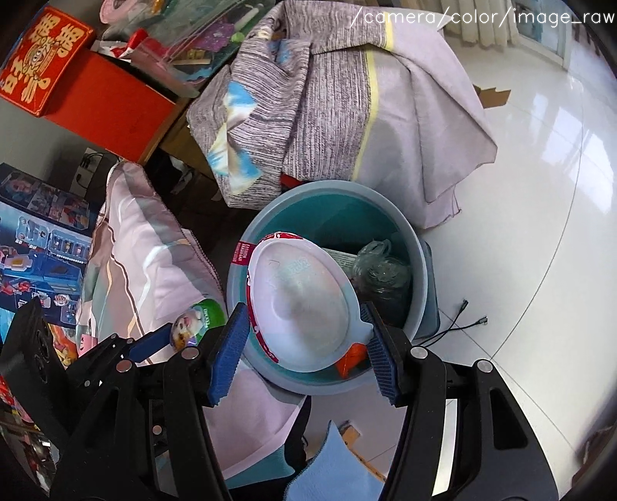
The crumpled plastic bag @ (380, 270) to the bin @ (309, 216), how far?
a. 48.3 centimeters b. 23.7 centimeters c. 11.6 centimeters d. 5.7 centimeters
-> c. 11.6 centimeters
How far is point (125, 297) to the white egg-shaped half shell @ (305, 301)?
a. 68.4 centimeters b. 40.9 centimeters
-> b. 40.9 centimeters
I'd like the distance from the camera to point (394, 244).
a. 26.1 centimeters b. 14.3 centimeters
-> a. 26.1 centimeters
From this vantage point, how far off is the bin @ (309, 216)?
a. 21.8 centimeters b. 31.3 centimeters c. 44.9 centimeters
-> b. 31.3 centimeters
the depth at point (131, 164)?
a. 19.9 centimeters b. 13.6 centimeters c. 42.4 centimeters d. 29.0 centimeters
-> c. 42.4 centimeters
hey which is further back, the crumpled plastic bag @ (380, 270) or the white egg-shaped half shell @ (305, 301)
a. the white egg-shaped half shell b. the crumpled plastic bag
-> b. the crumpled plastic bag
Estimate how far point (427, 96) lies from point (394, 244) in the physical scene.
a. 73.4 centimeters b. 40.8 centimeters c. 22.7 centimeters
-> c. 22.7 centimeters
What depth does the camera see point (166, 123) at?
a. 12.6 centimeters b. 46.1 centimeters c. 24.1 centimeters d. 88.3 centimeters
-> b. 46.1 centimeters
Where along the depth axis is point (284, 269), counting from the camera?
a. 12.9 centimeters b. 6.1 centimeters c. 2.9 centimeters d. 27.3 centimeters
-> a. 12.9 centimeters
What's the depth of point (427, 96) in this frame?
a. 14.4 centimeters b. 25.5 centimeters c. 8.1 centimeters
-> b. 25.5 centimeters
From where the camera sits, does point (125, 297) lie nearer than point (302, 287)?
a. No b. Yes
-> a. No
